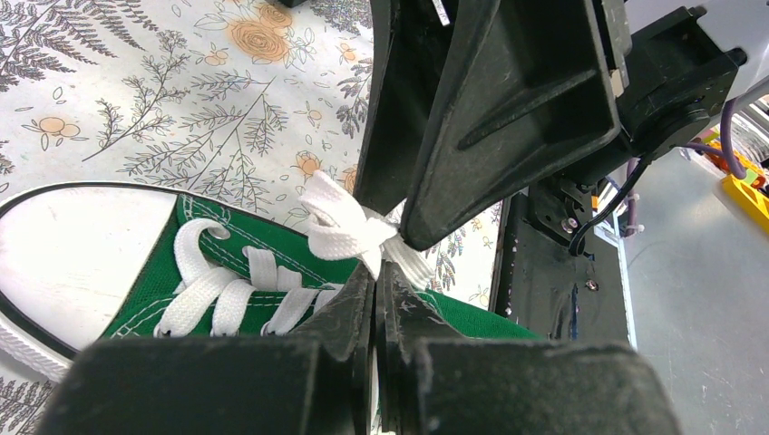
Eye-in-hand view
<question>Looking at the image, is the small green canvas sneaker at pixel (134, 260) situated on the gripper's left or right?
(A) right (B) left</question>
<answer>B</answer>
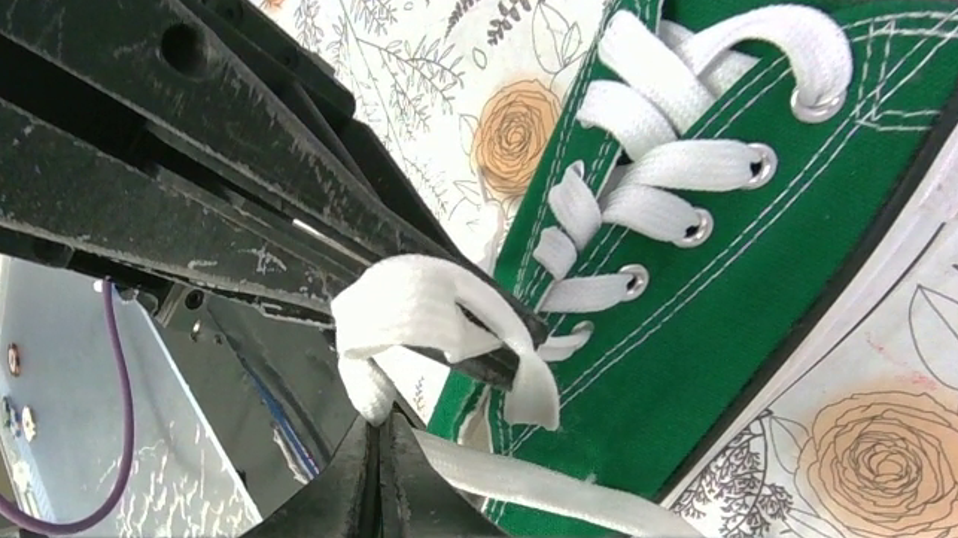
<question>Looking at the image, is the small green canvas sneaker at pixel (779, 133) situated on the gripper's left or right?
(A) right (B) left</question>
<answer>A</answer>
